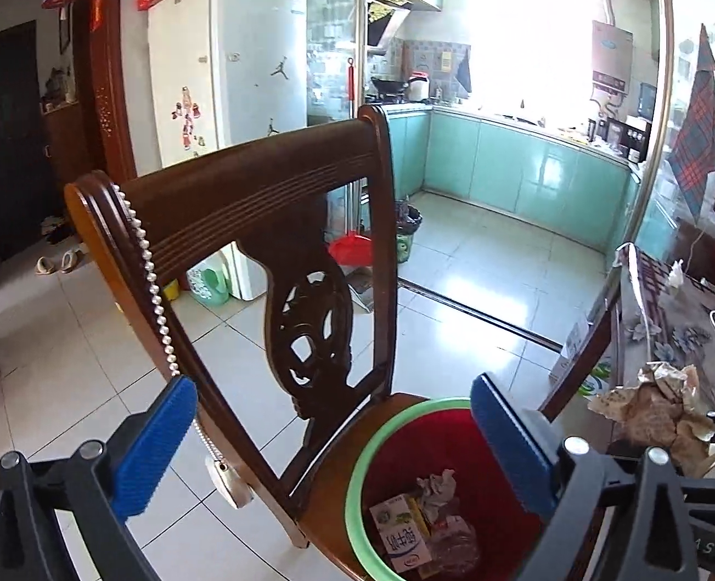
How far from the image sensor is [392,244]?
20.65 inches

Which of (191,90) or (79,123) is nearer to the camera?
(191,90)

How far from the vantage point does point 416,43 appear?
2.583m

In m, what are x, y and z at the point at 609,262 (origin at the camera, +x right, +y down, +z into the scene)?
(1.856, -0.186, 1.963)

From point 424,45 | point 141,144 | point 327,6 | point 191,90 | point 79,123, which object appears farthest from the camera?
point 424,45

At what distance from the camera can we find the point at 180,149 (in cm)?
123.4

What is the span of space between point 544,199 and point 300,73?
6.672ft

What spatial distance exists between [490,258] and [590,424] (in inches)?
47.54

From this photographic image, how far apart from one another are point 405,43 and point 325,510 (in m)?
3.560

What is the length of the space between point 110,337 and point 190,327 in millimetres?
431

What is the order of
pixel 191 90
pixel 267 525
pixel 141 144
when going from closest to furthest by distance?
pixel 267 525 < pixel 191 90 < pixel 141 144

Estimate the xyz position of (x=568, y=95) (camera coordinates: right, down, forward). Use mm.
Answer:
(1801, -1597, 2071)

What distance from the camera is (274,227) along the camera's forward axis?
338 mm

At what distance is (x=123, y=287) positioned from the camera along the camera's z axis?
0.627 ft

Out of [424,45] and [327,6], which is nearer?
[327,6]

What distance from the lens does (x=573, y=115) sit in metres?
2.136

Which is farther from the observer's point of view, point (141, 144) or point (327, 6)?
point (141, 144)

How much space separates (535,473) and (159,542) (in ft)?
3.572

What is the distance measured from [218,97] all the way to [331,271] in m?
0.967

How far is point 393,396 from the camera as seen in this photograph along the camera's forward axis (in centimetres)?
68.1

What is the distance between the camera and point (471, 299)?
64.88 inches

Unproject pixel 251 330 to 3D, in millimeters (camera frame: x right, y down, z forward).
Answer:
(-455, 172, 1406)

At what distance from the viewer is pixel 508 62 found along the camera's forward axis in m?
2.241
